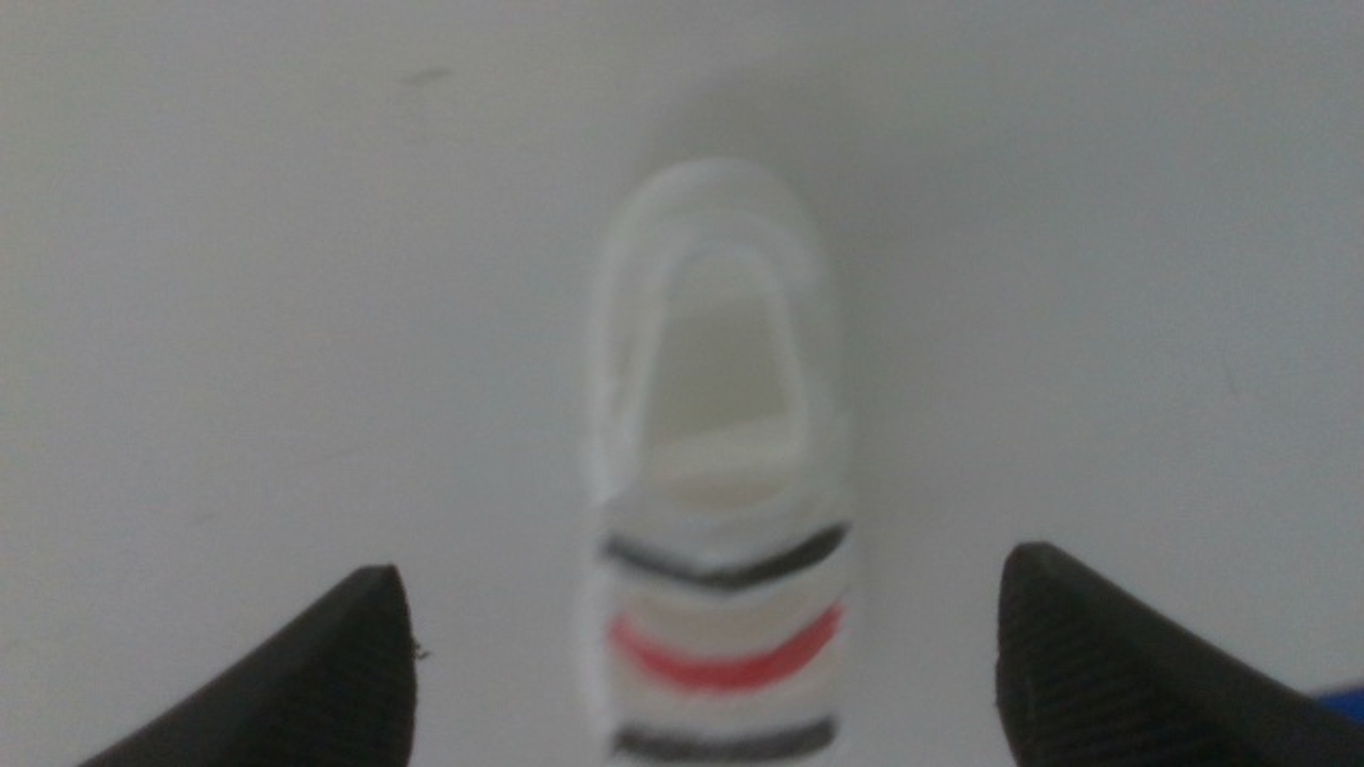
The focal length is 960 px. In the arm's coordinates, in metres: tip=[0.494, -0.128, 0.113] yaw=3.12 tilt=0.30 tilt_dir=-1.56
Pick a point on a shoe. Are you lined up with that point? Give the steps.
Shoe: at (717, 435)
Going straight down, the gripper lands at: (713, 492)
Error right in the picture ≈ 0.001 m
Error up in the picture ≈ 0.012 m
Picture right, in the arm's axes = (cos(yaw), sin(yaw)) = (cos(3.12), sin(3.12)) = (-1.000, 0.022)
Picture up, in the arm's axes = (-sin(yaw), cos(yaw)) = (-0.022, -1.000)
Move = error right × picture right + error up × picture up = 0.001 × (-1.000, 0.022) + 0.012 × (-0.022, -1.000) = (-0.001, -0.012) m
New position = tip + move = (0.494, -0.128) + (-0.001, -0.012) = (0.493, -0.140) m
Length of the move = √((-0.001)² + (-0.012)²) = 0.012 m
Lined up (within 0.02 m)? 0.012 < 0.02, so yes
